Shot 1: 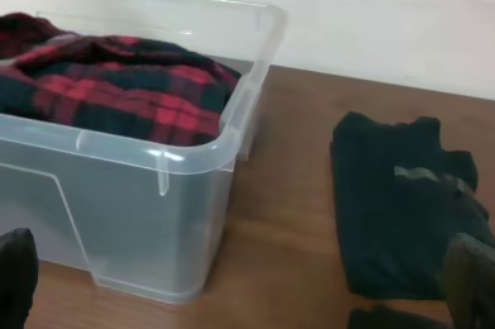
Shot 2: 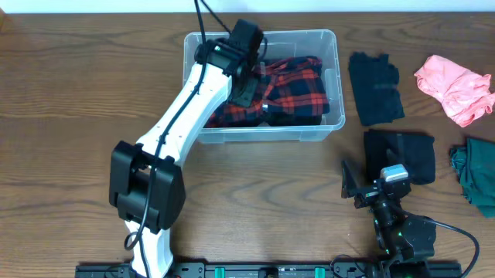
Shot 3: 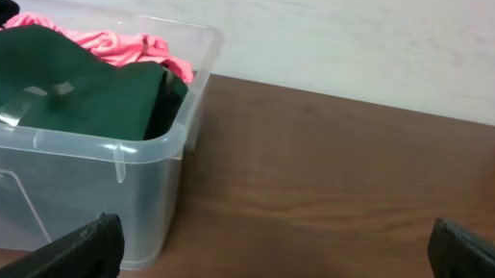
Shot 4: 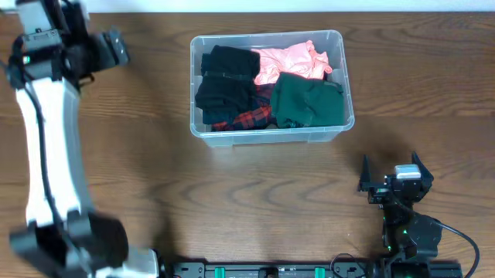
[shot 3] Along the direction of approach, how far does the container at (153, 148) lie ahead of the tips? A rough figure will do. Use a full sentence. The along-axis distance from the fingertips to the container at (153, 148) works out to 0.08 m.
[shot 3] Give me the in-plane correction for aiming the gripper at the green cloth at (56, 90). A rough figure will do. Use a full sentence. Depth aside, aligning with the green cloth at (56, 90) needs a move of 0.15 m left and 0.00 m up.
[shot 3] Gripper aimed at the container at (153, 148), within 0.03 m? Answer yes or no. No.
